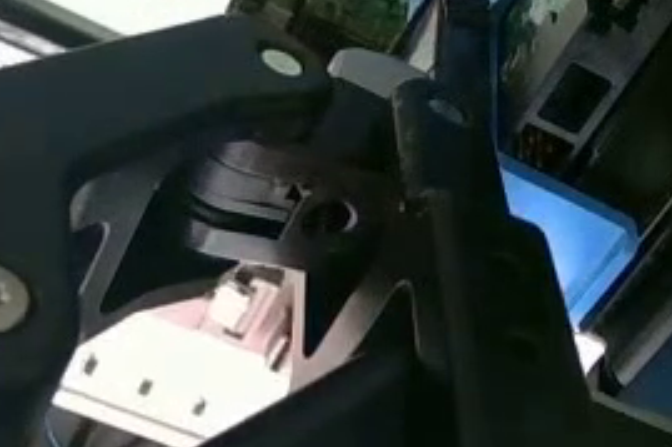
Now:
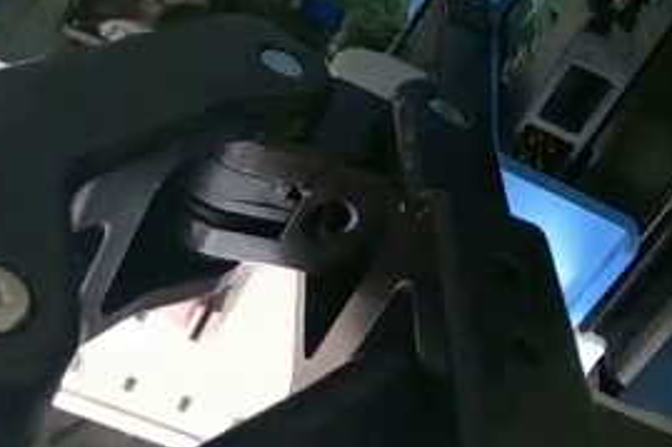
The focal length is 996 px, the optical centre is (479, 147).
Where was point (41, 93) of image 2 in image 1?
on the gripper
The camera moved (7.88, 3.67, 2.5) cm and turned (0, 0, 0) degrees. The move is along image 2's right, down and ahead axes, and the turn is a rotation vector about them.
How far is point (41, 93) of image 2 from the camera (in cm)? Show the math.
Same point in image 1: it moves with the camera, so can't triangulate
Estimated depth ≈ 8.7 cm
